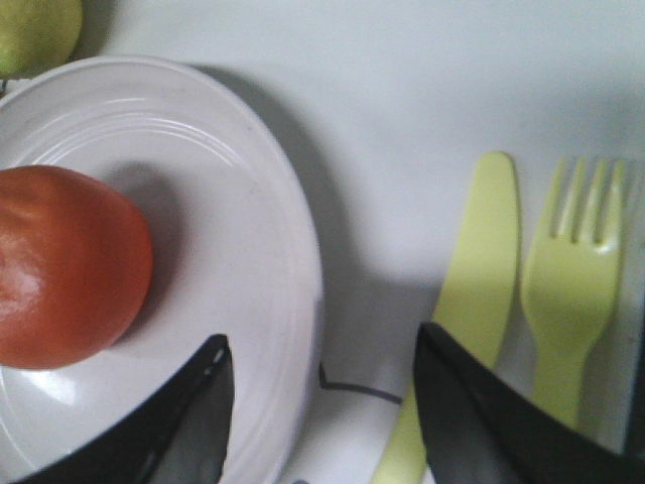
Is the orange at (x=60, y=267) less than 200mm out from the lens?
A) No B) Yes
Answer: B
how far away is the spot at (x=273, y=275) from the orange at (x=60, y=267)
A) 69mm B) 49mm
Answer: A
At what distance from the camera does the spot at (x=358, y=363) appear?
A) 78mm B) 114mm C) 167mm D) 53mm
Answer: C
Quick one: depth of the spot at (x=180, y=180)?
A) 205mm B) 100mm
Answer: A
So how far away from us is the spot at (x=543, y=394) in this picture?
A) 60mm B) 220mm C) 92mm D) 143mm
Answer: D
Tell me how far it is between the spot at (x=543, y=394) and the spot at (x=425, y=438).
A) 222mm B) 26mm C) 109mm D) 53mm
Answer: D
